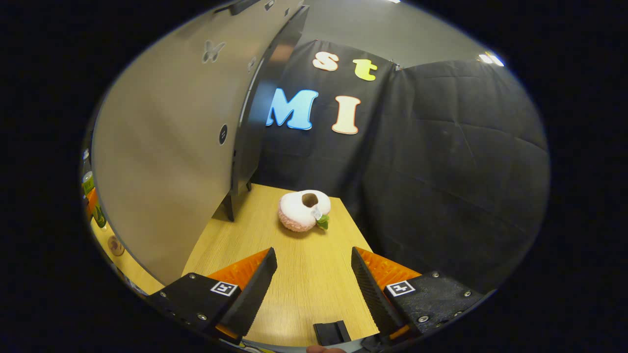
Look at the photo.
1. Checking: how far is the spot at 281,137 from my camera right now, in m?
0.832
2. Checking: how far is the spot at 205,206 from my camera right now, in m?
0.218
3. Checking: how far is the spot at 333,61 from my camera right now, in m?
0.819
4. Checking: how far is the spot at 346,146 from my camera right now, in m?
0.921
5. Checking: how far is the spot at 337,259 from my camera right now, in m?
0.383
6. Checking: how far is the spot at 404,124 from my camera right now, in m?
0.769
